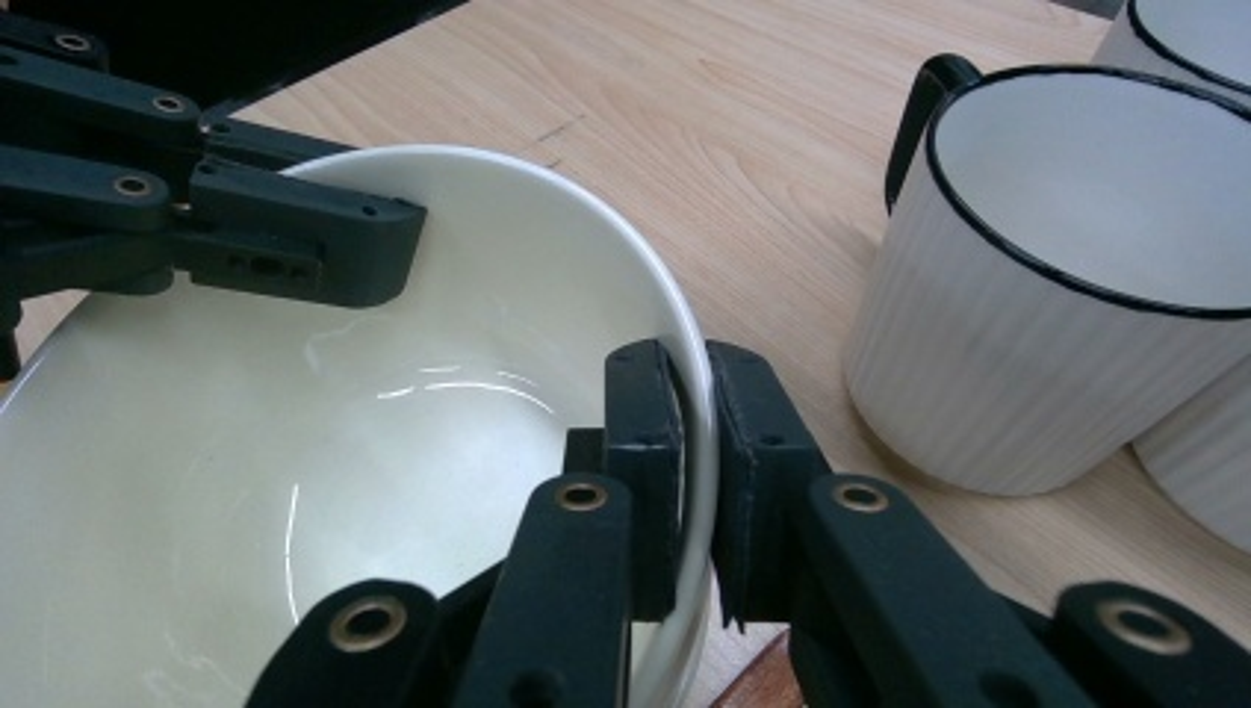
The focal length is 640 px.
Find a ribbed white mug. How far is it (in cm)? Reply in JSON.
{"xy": [1054, 317], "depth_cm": 13.4}
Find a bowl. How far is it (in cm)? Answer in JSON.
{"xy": [272, 449], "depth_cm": 13.2}
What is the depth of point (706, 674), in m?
0.17
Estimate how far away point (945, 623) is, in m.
0.05
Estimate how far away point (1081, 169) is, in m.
0.18
